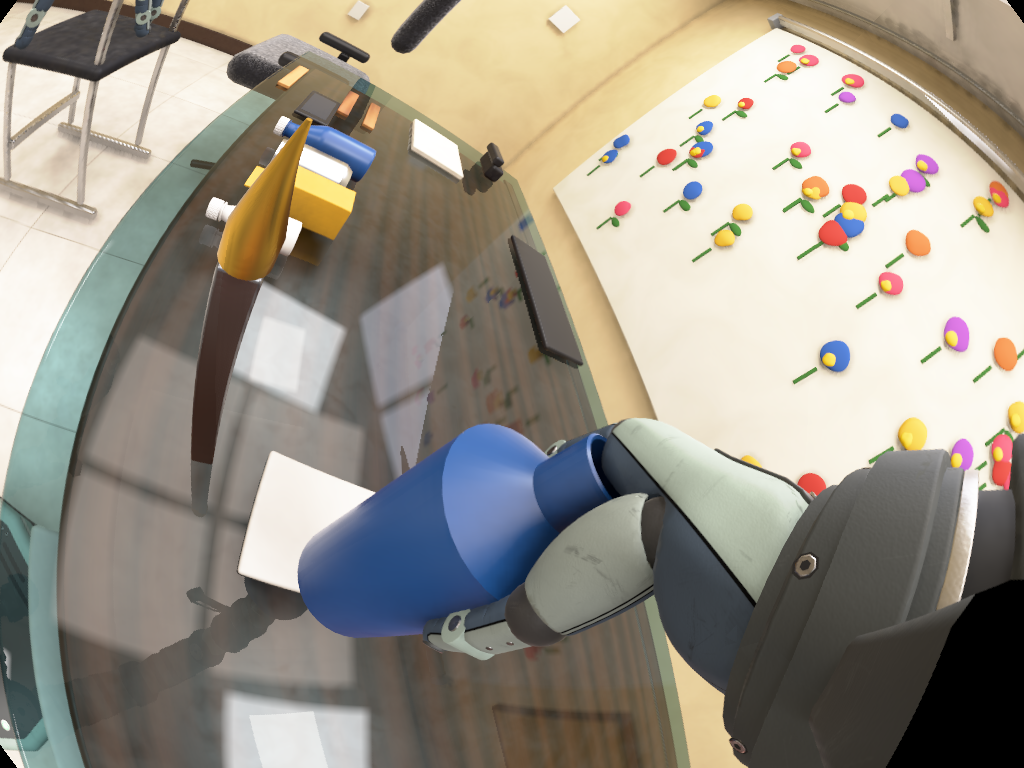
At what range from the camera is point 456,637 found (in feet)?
0.30

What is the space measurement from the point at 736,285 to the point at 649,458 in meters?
1.63

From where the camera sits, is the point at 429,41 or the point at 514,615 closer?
the point at 514,615

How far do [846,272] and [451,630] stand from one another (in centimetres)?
168.0

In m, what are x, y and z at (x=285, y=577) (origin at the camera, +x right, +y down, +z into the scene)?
(-0.176, 0.150, 0.229)

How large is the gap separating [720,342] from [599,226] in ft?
3.32

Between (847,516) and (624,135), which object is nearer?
(847,516)

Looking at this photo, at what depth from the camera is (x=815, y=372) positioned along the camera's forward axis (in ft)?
3.50

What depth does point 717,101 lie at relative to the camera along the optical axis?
152.0 cm

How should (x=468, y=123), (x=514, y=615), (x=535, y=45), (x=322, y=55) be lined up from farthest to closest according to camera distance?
1. (x=468, y=123)
2. (x=535, y=45)
3. (x=322, y=55)
4. (x=514, y=615)

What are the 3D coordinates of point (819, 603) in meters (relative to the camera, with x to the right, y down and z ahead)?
(0.036, 0.025, 0.028)

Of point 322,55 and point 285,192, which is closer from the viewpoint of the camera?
point 285,192

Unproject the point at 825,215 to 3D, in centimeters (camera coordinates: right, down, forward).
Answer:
(131.1, -70.5, 108.1)

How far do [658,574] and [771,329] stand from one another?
5.064ft

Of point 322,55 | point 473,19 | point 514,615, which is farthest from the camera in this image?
point 473,19

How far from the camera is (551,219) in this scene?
2384mm

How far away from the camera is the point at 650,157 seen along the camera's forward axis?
5.993 feet

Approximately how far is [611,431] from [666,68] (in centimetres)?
313.3

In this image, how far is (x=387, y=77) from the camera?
6.758 ft

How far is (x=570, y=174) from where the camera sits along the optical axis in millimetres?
2285

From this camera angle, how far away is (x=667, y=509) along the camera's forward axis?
0.07 m

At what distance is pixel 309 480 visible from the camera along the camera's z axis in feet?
0.94

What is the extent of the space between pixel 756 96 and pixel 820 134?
498 mm
